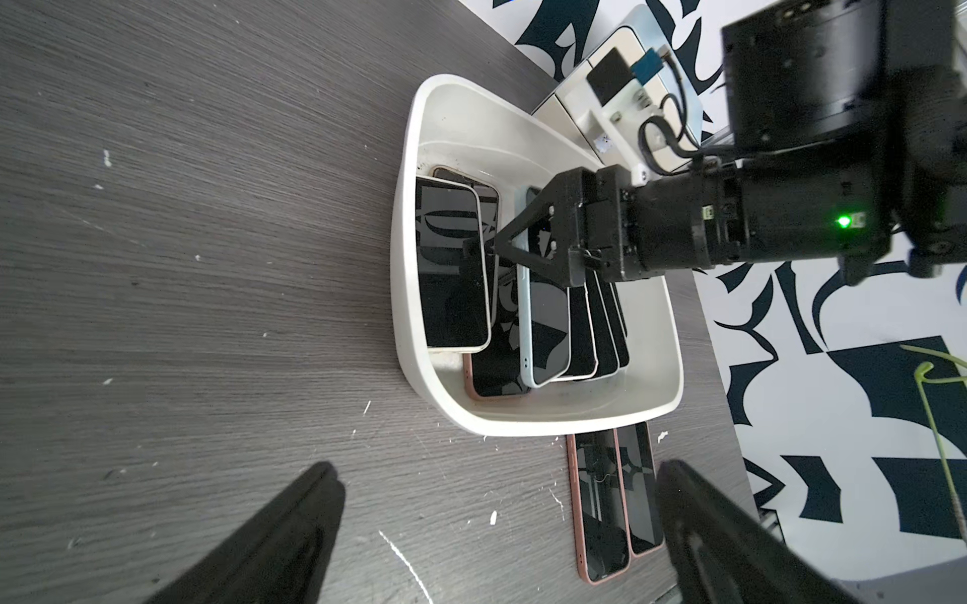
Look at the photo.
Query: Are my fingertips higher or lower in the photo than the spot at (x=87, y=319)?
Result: lower
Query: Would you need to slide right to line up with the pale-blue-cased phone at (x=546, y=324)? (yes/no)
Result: yes
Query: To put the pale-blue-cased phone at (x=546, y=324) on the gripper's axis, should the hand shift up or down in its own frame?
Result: down
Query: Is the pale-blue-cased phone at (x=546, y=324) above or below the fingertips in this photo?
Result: above
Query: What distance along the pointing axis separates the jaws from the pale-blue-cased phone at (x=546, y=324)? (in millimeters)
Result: ~203 mm
